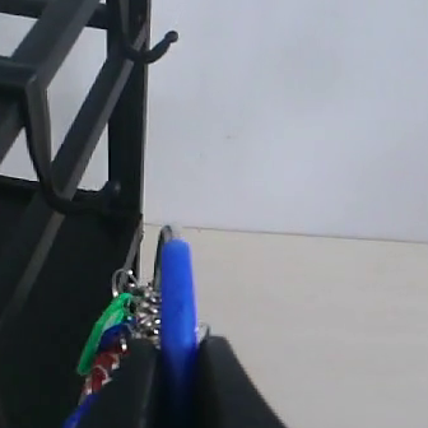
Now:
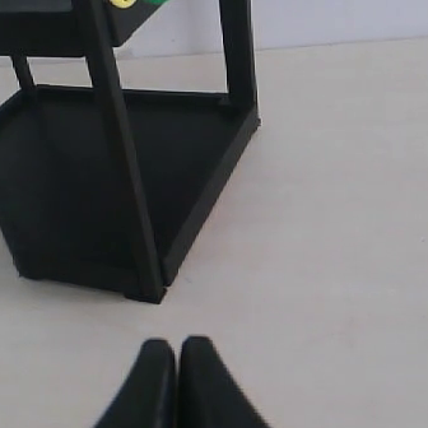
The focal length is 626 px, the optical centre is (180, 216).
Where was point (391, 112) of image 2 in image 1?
[254, 353]
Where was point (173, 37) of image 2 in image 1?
hidden
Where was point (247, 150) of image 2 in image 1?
hidden
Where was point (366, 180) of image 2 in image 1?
out of view
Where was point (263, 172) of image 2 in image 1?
out of view
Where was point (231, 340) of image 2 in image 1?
out of view
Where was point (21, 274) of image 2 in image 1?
out of view
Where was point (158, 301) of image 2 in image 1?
out of view
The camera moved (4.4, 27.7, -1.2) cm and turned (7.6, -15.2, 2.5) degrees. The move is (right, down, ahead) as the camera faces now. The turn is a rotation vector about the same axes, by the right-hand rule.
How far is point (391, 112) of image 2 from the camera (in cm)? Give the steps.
Same point in image 1: (254, 353)
Lens distortion: small
With the camera's turn undone = (254, 353) rotated by (-7.6, 15.2, -2.5) degrees = (448, 450)
Shift in y = 450 − 112 = 338 px
Pixels from centre = 450 − 216 = 234 px
Depth = (focal length × move down − pixels from centre × move ahead) / shift = (626 × 27.7 − 234 × (-1.2)) / 338 = (17340.2 − (-280.8)) / 338 = 17621 / 338 = 52.1 cm
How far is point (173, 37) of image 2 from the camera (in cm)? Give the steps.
Same point in image 1: hidden, so can't triangulate
Estimated depth ≈ 69.3 cm
